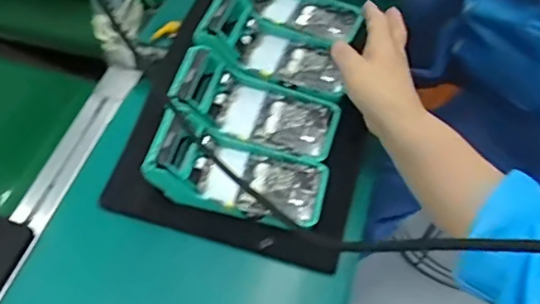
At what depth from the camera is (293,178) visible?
1.747ft

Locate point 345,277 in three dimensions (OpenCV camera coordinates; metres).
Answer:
(0.067, 0.116, 0.501)

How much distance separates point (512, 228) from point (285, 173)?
204 millimetres

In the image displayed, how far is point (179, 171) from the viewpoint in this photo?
48.8cm

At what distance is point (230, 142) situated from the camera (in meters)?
0.55

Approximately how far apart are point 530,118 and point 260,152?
1.429 feet

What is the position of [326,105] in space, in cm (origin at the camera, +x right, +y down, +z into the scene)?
(5.7, -5.0, 57.7)

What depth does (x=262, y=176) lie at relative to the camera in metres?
0.54

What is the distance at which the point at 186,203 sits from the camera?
518 mm

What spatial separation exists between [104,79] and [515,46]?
0.54 m

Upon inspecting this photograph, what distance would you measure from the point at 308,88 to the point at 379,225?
16.58 inches

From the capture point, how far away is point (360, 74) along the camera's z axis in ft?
1.68

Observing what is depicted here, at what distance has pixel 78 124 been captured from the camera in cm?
62.2

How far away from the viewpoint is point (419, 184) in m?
0.52

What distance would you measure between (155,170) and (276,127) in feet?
0.50

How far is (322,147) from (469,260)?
6.78 inches

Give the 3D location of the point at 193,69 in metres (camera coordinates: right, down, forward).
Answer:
(-0.081, -0.085, 0.538)

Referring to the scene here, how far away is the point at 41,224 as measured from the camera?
514 millimetres
